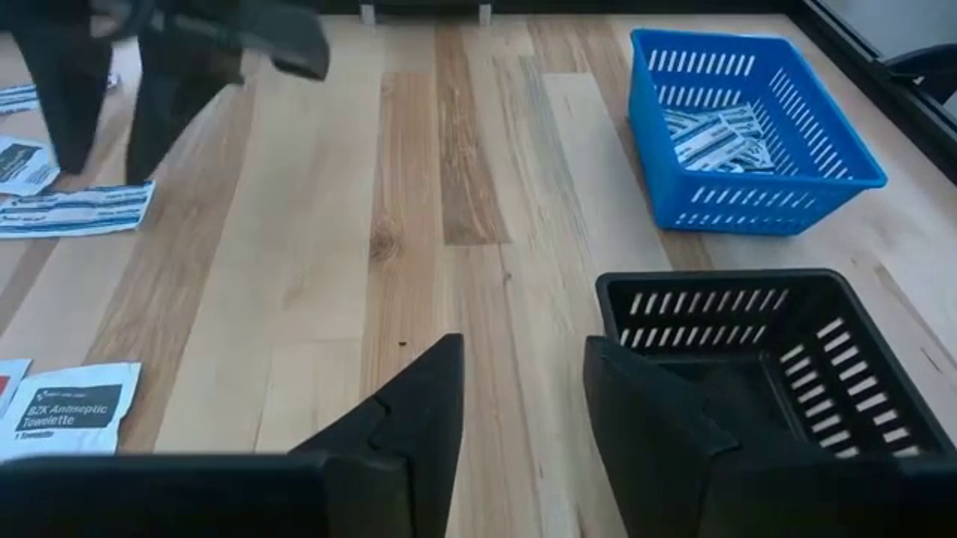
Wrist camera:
how about the blue basket seen at [703, 72], up or down from the gripper axis in the gripper cam?
Answer:
up
Still short of the black basket seen at [769, 334] after the jaws advance 15 cm straight ahead? True or false?
Answer:
False.
Find the left/right offset of the black basket seen at [769, 334] relative to the tips of the gripper. I need it in cm. Digits only. Positive means left.
Answer:
-13.1
I'm trying to aim at the white packet seen at [71, 402] — tell me the sideways and up/down shift. I need it in cm. Digits only. Use signs: + is left and down.
Answer:
19.6, 7.9
